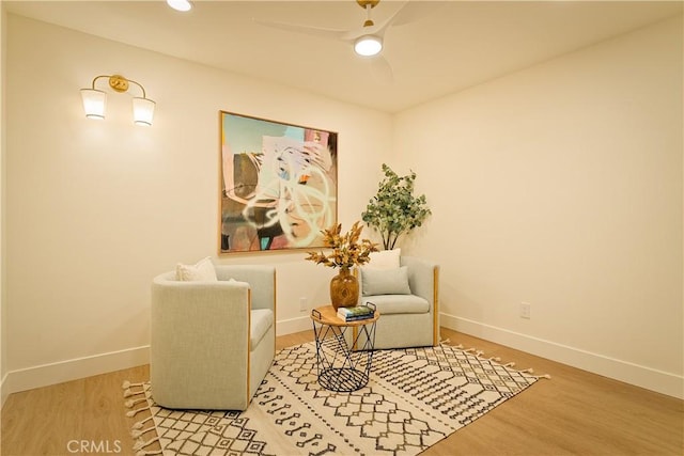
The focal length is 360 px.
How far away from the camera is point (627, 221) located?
2658 mm

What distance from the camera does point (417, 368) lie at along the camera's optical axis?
284cm

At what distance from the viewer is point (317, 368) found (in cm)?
280

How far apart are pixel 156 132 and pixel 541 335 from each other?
3793mm

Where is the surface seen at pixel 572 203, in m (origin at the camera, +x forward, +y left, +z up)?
(2.96, -1.92, 0.21)

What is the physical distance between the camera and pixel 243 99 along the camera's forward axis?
3465 mm

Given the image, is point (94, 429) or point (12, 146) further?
point (12, 146)

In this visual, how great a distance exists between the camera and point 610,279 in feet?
9.05

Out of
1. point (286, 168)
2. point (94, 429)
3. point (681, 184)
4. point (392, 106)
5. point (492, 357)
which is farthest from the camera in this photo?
point (392, 106)

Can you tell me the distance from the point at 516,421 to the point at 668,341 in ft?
4.37

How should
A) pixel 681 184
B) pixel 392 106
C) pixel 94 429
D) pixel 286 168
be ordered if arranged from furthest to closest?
pixel 392 106 > pixel 286 168 > pixel 681 184 > pixel 94 429

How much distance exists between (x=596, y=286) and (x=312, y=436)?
2460 millimetres

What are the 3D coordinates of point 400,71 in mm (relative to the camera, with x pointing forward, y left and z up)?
(3350, -549, 1482)

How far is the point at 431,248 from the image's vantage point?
419 centimetres

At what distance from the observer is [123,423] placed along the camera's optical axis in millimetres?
2074

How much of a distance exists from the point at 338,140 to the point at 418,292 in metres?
1.94

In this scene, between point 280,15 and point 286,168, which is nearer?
point 280,15

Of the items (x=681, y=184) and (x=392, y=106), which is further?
(x=392, y=106)

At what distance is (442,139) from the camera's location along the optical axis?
13.3ft

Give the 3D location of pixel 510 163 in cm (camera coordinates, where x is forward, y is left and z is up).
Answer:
(341, -162, 62)

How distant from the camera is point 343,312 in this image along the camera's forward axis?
8.10 ft

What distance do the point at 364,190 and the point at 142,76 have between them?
8.39ft

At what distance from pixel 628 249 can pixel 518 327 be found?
1.14 m
